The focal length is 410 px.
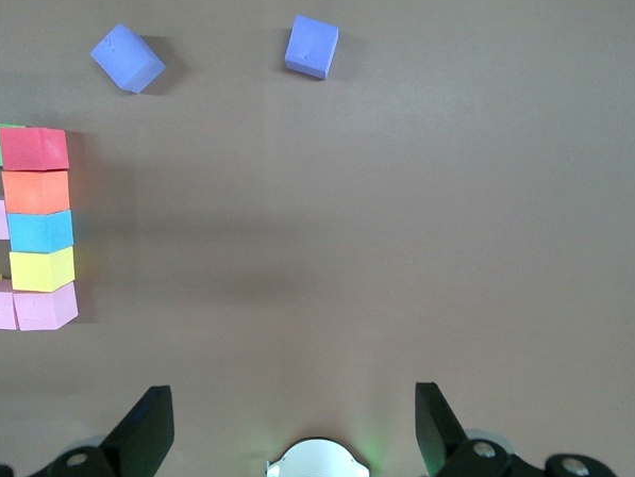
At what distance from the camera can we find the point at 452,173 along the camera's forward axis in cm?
64.4

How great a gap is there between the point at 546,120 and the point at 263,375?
24.51 inches

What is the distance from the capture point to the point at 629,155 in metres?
0.63

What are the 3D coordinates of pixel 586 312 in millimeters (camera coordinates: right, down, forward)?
(457, 126, 687)

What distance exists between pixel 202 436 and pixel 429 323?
0.46 metres

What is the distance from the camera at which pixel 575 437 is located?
73.6 centimetres

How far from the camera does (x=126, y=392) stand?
0.74 meters

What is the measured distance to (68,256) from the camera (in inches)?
26.53

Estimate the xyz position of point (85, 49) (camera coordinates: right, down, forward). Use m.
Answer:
(-0.349, -0.284, 0.619)

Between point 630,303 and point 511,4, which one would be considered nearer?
point 511,4

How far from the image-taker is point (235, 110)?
63.2 cm

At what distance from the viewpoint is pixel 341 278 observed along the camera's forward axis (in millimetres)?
684

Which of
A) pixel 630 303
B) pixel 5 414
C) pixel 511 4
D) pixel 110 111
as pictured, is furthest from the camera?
pixel 5 414

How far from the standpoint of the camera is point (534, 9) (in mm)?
593

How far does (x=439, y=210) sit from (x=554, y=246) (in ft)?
0.66

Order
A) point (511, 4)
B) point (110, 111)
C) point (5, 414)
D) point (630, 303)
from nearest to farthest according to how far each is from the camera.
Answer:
point (511, 4)
point (110, 111)
point (630, 303)
point (5, 414)

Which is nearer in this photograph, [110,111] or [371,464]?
[110,111]

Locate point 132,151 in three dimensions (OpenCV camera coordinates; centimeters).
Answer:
(-29.2, -13.7, 65.0)

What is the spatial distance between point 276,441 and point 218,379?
0.523 feet

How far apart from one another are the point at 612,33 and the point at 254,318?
70.3 centimetres

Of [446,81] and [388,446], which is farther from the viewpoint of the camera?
[388,446]

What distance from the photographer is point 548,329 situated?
27.36 inches

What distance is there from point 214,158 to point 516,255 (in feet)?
1.68
